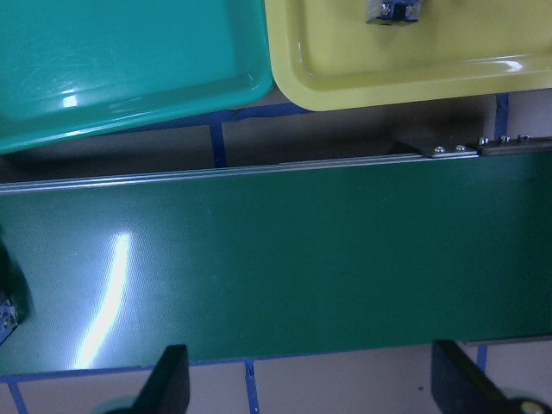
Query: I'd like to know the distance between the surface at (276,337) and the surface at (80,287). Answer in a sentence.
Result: That's roughly 0.151 m.
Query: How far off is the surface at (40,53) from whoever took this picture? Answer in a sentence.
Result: The surface at (40,53) sits about 0.307 m away.
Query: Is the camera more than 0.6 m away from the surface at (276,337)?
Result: No.
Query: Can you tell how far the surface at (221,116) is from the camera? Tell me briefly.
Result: 0.327 m.
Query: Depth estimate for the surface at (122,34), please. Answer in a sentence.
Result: The surface at (122,34) sits about 0.304 m away.
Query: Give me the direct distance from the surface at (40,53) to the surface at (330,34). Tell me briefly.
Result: Just about 0.224 m.
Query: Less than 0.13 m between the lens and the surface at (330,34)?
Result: No.
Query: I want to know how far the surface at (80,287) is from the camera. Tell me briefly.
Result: Roughly 0.295 m.
